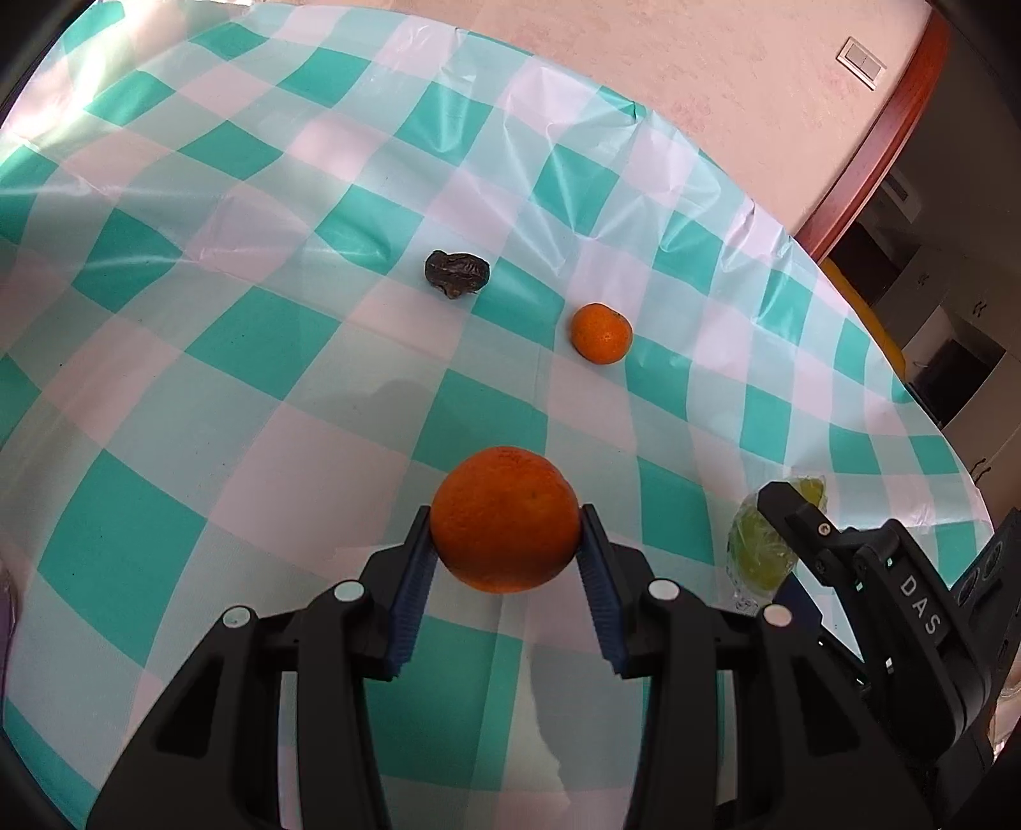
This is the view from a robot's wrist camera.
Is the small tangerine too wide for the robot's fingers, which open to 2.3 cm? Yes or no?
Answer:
yes
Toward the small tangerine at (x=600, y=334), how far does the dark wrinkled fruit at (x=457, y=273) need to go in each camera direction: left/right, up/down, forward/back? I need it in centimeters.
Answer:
8.7 cm right, 2.8 cm down, 2.9 cm forward
